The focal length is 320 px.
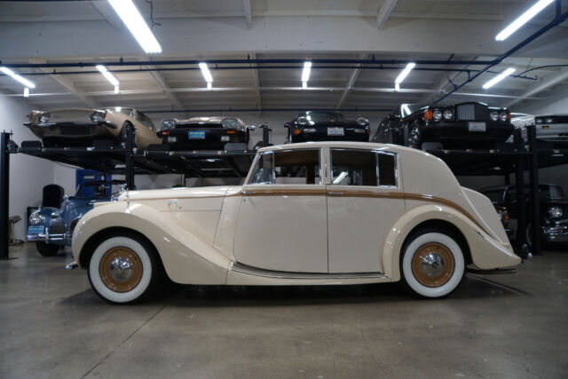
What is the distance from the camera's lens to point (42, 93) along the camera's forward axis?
34.9ft

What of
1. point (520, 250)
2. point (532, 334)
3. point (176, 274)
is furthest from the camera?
point (520, 250)

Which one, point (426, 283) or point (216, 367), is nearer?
point (216, 367)

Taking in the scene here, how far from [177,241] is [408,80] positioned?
9.77 m

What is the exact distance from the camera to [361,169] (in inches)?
123

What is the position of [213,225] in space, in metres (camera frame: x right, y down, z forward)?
(-0.67, 0.34, 3.05)

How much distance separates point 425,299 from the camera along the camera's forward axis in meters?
3.06

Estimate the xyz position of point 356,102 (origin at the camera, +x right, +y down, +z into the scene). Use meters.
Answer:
(2.72, -3.27, 12.05)

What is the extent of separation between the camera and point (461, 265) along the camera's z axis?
310 centimetres

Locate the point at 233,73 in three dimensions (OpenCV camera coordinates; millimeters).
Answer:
(-1483, -3439, 9484)

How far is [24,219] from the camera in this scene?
10953 millimetres

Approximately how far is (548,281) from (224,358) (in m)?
4.11

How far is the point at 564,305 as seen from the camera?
2930 mm

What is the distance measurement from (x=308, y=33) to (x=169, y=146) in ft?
13.4

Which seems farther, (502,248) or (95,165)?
(95,165)

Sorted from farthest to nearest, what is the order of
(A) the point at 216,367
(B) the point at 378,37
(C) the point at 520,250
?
(B) the point at 378,37 → (C) the point at 520,250 → (A) the point at 216,367

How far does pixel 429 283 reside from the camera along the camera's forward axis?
122 inches

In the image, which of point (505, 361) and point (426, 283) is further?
point (426, 283)

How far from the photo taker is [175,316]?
8.71 ft

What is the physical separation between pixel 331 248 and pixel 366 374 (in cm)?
133

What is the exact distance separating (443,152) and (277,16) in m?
4.71

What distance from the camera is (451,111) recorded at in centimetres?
580

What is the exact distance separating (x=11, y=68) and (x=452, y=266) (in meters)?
10.9
